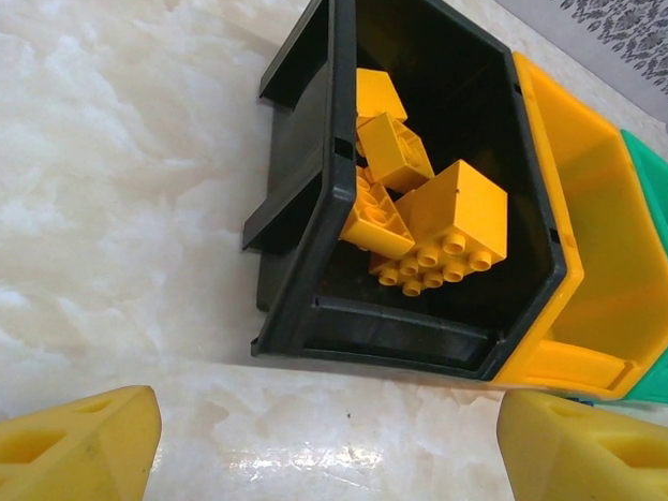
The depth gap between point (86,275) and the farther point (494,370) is 0.046 m.
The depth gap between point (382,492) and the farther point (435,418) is 0.032 m.
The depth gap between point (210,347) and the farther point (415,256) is 0.034 m.
